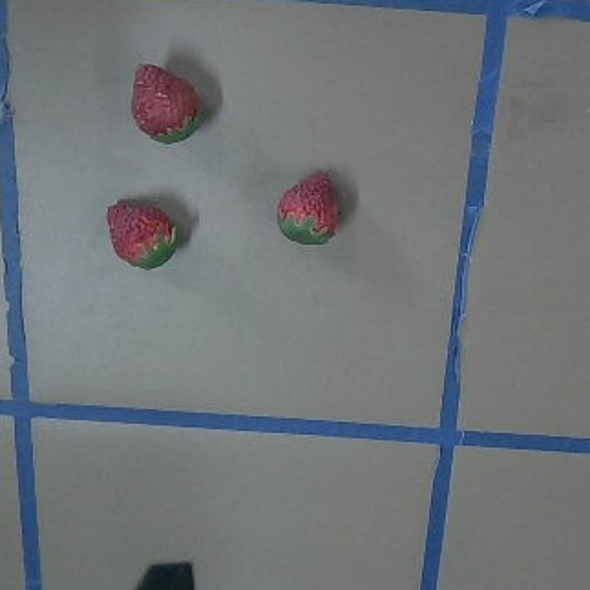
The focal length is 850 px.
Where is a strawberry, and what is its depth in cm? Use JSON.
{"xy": [305, 214], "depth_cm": 41.1}
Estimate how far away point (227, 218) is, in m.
0.444
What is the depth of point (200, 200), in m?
0.441
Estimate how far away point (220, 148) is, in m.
0.432
